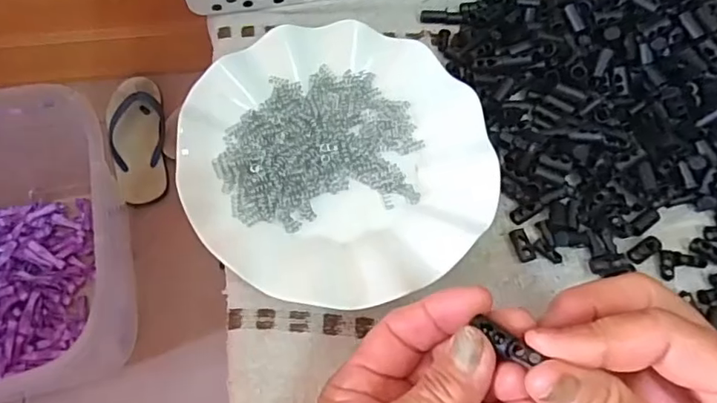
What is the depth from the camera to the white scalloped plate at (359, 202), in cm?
33.0
